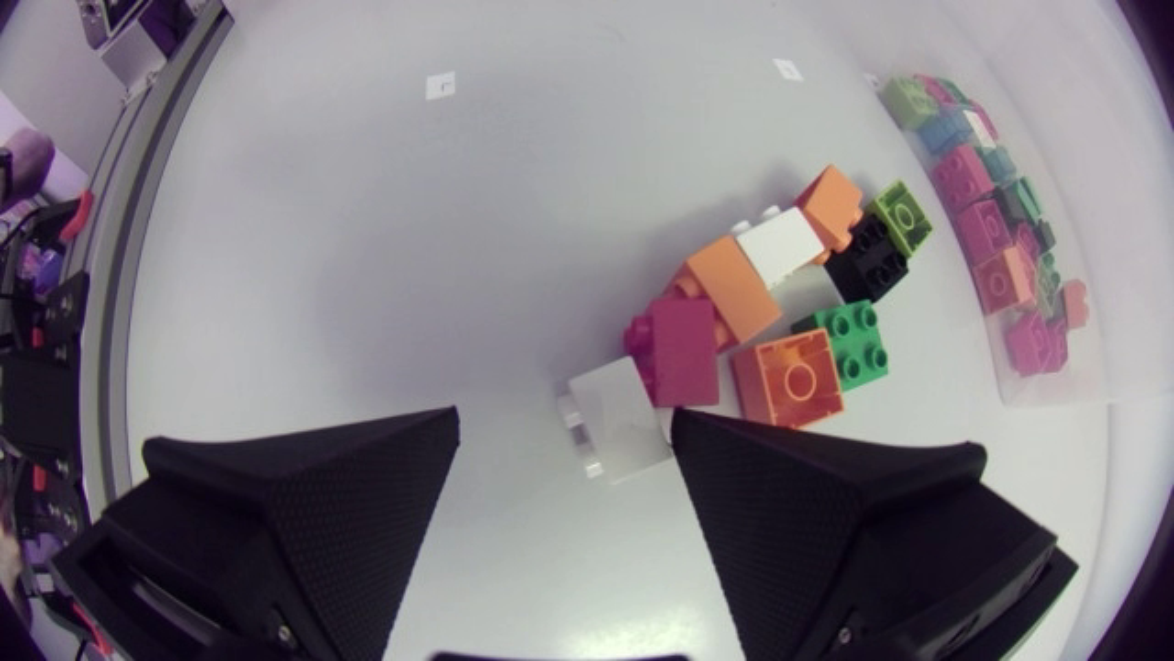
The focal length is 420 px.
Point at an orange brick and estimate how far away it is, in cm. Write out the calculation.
Pixel: (716, 276)
Edges: (692, 255), (748, 339)
Apparent size = sqrt((748 - 692)^2 + (339 - 255)^2) = 101 px
True size: about 3.1 cm
Depth = focal length * true size / apparent size = 420 * 3.1 / 101 = 12.9 cm
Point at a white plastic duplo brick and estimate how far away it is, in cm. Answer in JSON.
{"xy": [780, 245], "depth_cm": 12.7}
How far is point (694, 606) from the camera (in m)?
0.122
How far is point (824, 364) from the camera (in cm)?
12.7
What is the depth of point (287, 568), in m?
0.038
